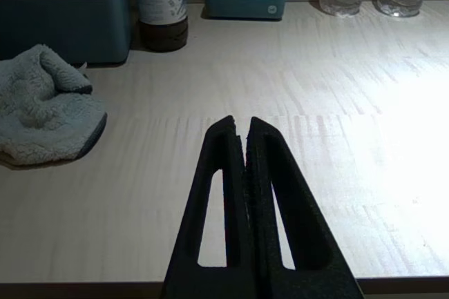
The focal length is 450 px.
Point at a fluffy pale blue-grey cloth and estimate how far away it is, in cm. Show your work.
Pixel: (26, 115)
Edge pixels: (22, 164), (23, 52)
Span in the image = √((23 - 22)² + (164 - 52)²) = 112 px
Physical span ≈ 10.8 cm
Distance from the camera = focal length × physical span / span in the image = 450 × 10.8 / 112 = 43.4 cm
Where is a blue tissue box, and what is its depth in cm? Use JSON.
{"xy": [60, 8], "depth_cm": 50.3}
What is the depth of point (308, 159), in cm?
40.9
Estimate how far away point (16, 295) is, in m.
0.318
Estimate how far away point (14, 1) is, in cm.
49.7
